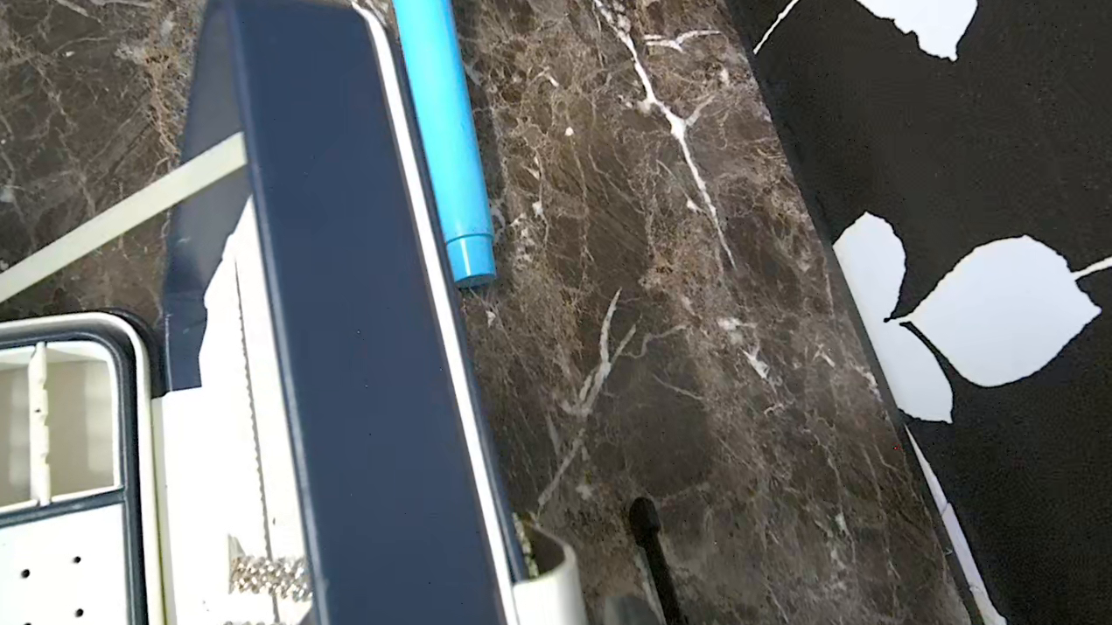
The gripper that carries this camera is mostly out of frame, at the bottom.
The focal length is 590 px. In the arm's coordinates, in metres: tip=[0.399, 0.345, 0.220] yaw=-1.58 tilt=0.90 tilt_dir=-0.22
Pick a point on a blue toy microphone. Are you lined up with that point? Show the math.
Blue toy microphone: at (434, 89)
Where the gripper would land, going straight down: (475, 618)
Gap right in the picture ~ 0.019 m, ignoring height (the point only appears left of the landing spot because of the viewpoint)
Gap up in the picture ~ 0.236 m
Picture right, in the arm's axes = (cos(yaw), sin(yaw)) = (cos(-1.58), sin(-1.58)) = (-0.009, -1.000)
Picture up, in the arm's axes = (-sin(yaw), cos(yaw)) = (1.000, -0.009)
Move = gap right * picture right + gap up * picture up = 0.019 * (-0.009, -1.000) + 0.236 * (1.000, -0.009) = (0.236, -0.021) m
Target = tip + move = (0.399, 0.345) + (0.236, -0.021) = (0.635, 0.324) m
Length of the move = sqrt(0.236**2 + (-0.021)**2) = 0.237 m
Lined up (within 0.02 m)? 0.237 >= 0.02, so no
